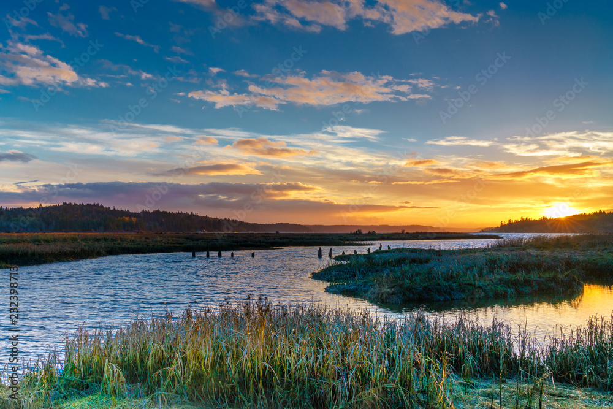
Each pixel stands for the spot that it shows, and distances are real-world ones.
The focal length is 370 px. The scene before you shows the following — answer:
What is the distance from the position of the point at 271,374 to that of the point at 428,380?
3311 mm

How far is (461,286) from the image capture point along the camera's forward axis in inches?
960

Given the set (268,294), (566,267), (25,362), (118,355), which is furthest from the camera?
(566,267)

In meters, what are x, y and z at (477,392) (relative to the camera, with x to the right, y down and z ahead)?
(3.60, 3.96, 7.74)

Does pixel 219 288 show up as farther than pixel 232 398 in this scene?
Yes

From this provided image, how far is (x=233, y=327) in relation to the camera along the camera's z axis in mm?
10953

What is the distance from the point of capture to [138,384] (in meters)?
7.98

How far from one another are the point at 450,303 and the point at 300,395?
57.4 feet

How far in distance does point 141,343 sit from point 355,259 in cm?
3132

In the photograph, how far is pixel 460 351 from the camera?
9.50 meters

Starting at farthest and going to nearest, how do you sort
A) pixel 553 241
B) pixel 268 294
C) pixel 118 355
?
pixel 553 241 > pixel 268 294 > pixel 118 355

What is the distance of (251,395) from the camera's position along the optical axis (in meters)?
7.20

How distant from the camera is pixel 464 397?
7.42 m

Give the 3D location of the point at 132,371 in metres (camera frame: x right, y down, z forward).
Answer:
(-4.19, 4.01, 8.84)

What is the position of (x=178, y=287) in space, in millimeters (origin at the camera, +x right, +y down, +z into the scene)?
(-10229, 6640, 29297)

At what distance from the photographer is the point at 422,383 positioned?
7.45 metres

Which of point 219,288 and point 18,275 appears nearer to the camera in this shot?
point 219,288

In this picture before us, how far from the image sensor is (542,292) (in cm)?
2495

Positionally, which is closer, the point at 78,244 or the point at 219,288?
the point at 219,288

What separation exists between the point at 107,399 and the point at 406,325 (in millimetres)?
8051

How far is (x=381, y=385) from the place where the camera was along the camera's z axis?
7.07 m

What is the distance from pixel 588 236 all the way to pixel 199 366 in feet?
195

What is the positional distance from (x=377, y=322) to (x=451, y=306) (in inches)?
495
